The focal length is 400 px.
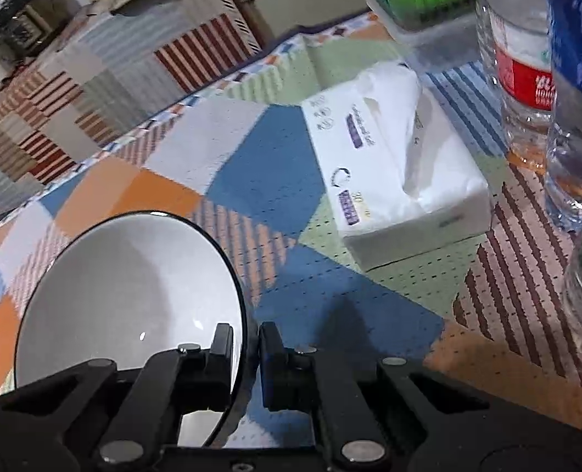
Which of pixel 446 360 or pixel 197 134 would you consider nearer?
pixel 446 360

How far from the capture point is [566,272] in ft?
0.593

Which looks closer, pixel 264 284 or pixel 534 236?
pixel 534 236

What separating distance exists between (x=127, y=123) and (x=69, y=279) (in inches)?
48.65

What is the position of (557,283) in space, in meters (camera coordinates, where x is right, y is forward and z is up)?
(0.158, 0.205, -0.026)

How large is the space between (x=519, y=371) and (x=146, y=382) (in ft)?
0.650

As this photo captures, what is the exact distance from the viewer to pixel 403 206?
221 millimetres

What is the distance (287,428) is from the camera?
0.752 ft

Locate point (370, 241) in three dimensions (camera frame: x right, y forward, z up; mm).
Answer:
(46, 234, -3)

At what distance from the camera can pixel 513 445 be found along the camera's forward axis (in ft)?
0.175

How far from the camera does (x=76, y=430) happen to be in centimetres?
5.7

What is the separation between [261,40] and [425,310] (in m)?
1.081

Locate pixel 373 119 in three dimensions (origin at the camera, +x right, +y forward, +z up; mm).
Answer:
(52, 244, 72)

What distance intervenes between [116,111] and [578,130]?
4.308 ft

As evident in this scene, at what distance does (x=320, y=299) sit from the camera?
0.268 meters

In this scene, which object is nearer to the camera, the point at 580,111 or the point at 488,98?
the point at 580,111

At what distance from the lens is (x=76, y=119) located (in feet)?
3.903

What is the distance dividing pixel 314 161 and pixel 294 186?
0.027 meters

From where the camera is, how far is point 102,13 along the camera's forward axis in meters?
0.997

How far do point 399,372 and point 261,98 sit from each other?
0.373m

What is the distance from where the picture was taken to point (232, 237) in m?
0.329

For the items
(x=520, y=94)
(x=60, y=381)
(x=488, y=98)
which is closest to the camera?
(x=60, y=381)

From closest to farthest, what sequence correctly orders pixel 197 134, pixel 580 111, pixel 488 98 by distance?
1. pixel 580 111
2. pixel 488 98
3. pixel 197 134
